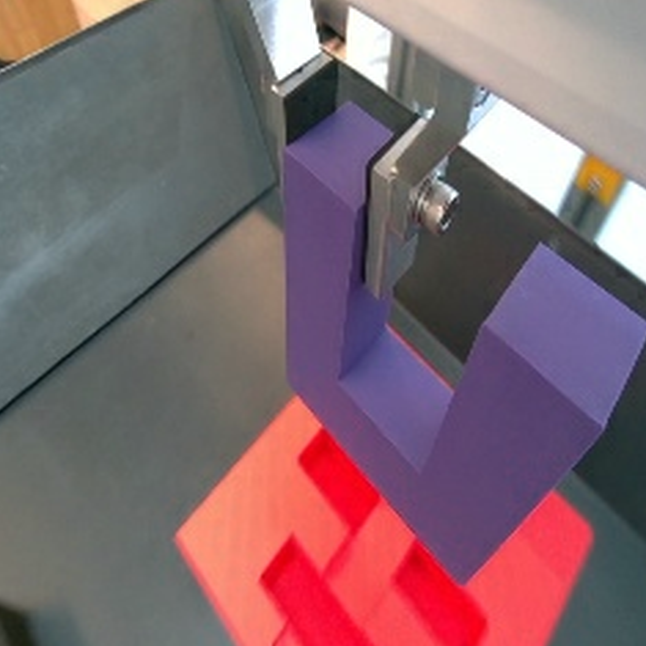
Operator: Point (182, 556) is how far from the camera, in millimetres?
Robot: 371 millimetres
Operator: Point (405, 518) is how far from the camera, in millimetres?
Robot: 180 millimetres
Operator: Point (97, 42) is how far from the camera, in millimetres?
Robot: 467 millimetres
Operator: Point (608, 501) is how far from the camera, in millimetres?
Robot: 390 millimetres
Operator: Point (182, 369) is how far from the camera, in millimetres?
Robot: 451 millimetres
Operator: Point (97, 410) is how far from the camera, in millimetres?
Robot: 429 millimetres
